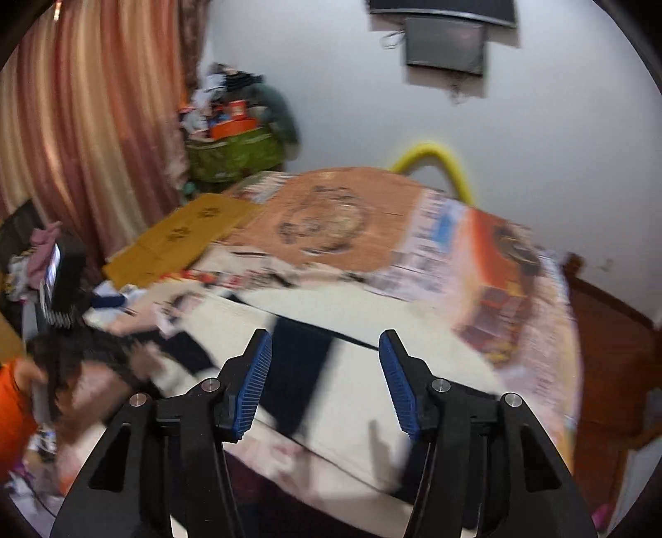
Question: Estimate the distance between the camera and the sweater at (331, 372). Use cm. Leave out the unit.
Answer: 26.6

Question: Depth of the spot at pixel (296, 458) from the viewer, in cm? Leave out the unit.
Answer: 20.1

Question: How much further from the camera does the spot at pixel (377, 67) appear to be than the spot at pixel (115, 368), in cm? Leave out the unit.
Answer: 68.3

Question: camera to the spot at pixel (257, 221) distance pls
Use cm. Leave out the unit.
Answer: 64.5

